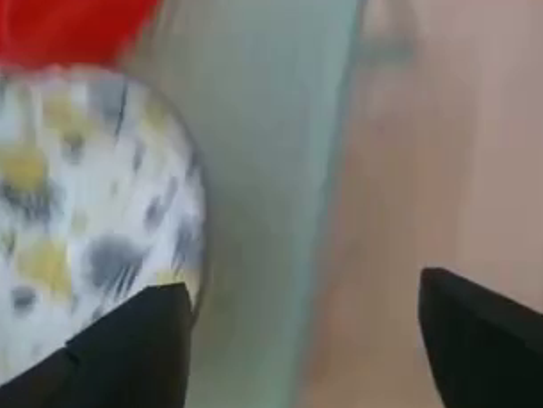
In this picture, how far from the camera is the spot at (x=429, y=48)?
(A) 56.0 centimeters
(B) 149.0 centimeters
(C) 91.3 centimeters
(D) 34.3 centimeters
D
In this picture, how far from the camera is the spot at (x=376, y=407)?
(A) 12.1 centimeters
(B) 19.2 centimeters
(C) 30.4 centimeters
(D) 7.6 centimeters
C
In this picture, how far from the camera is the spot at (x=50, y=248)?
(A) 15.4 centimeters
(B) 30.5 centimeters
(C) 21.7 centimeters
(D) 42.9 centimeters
C
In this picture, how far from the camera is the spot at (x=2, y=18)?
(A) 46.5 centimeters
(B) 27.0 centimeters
B
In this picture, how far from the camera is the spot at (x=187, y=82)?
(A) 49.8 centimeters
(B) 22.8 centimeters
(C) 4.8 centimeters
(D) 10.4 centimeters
B
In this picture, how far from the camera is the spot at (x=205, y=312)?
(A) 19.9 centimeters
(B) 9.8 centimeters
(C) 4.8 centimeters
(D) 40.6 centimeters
A
